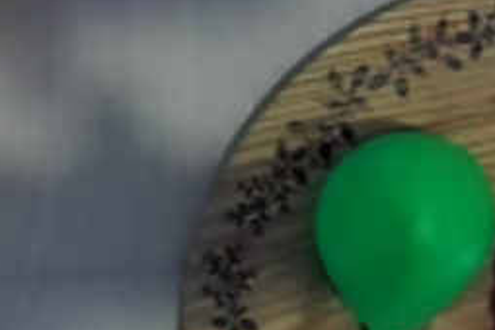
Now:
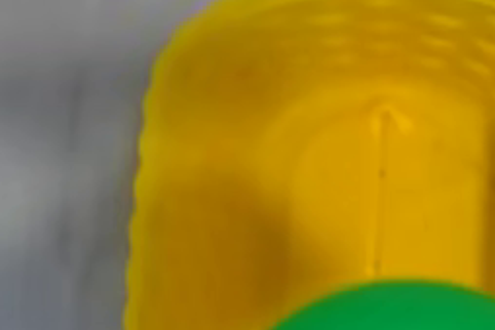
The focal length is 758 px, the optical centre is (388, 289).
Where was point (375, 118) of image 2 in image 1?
out of view
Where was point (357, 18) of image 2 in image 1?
out of view
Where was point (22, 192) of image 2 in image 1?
out of view
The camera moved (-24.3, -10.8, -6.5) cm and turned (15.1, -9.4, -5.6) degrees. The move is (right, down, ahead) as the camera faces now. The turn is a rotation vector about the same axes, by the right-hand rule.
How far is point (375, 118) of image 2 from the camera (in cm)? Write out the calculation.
In image 1: out of view, so can't triangulate
Depth ≈ 38.1 cm
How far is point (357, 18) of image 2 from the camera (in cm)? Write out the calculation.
In image 1: out of view, so can't triangulate
Depth ≈ 30.9 cm
